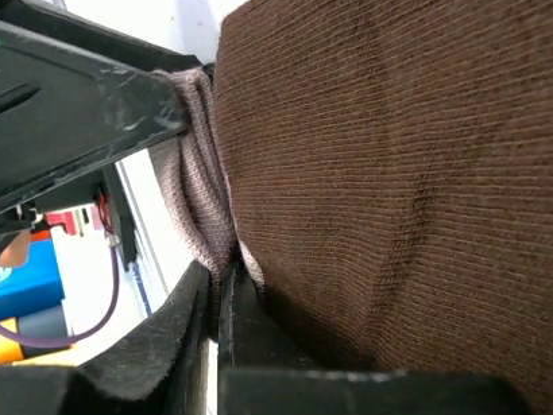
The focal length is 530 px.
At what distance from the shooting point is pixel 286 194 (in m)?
0.108

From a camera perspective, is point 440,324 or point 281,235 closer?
point 440,324

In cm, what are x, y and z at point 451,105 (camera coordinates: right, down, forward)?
(2.1, -1.2, 6.5)

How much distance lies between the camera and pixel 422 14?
0.066 m

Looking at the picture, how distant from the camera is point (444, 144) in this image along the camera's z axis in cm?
6.8

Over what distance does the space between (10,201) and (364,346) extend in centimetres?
9.4

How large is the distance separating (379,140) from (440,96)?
16mm

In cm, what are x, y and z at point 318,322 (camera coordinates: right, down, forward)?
(0.8, 2.3, 10.8)

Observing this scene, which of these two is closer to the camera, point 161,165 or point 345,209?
point 345,209

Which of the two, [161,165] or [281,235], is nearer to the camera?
[281,235]

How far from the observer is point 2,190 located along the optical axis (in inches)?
5.25

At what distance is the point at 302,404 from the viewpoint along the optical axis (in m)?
0.033

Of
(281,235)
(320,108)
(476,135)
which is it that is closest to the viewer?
(476,135)

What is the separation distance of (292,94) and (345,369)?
0.053 metres

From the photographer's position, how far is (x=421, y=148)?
0.073 meters

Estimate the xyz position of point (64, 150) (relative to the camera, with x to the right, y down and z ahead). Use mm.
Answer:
(-54, -14, 130)

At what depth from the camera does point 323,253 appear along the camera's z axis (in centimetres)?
10.2

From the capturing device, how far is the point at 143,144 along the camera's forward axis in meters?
0.128

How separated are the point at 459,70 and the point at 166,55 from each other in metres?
0.101

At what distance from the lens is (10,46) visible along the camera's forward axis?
120mm

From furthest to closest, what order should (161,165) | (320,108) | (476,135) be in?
(161,165) > (320,108) > (476,135)

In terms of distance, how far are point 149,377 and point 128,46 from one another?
0.104 metres

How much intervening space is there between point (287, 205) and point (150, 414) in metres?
0.068
